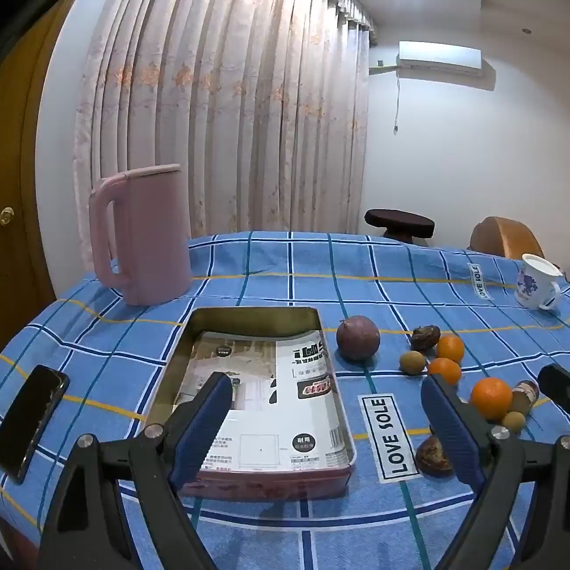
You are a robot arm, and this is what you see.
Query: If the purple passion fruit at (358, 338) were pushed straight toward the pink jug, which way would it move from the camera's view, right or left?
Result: left
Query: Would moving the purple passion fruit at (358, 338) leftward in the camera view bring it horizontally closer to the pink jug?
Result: yes
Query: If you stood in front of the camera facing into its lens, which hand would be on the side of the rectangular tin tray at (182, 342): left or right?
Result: right
